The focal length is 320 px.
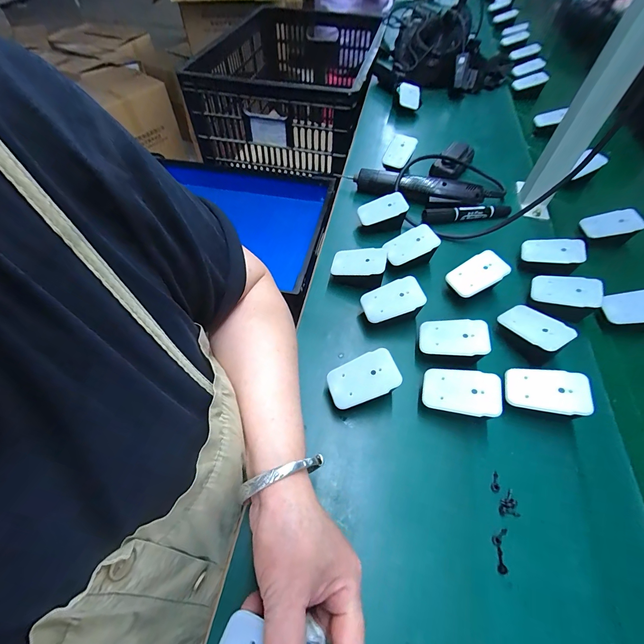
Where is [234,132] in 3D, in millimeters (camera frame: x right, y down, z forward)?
(-242, -524, 877)

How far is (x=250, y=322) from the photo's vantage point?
0.276 metres

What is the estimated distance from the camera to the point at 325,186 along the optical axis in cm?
91.2

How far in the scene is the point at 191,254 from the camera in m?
0.211

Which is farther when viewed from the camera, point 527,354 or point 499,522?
point 527,354

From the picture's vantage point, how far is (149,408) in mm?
171

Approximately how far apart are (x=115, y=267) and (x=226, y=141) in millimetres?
899

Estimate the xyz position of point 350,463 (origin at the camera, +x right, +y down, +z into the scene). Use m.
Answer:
(0.027, 0.135, 0.302)

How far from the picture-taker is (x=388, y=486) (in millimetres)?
292

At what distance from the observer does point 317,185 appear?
91.7cm

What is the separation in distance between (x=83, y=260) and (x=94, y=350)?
0.044m

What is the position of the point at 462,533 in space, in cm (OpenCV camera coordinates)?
(12.0, 18.1, 27.1)

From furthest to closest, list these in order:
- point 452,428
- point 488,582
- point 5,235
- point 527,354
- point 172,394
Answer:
1. point 527,354
2. point 452,428
3. point 488,582
4. point 172,394
5. point 5,235

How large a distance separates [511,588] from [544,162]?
0.538 meters

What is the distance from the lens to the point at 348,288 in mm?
406

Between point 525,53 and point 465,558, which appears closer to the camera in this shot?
point 465,558

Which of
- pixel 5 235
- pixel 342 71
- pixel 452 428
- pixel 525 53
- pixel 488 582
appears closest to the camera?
pixel 5 235

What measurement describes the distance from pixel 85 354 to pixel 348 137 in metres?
0.817

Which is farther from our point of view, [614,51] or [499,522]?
[614,51]

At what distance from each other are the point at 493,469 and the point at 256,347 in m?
0.246

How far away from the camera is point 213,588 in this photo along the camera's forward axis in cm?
25.2

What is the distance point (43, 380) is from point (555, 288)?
47.4 centimetres

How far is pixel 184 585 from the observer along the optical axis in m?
0.217
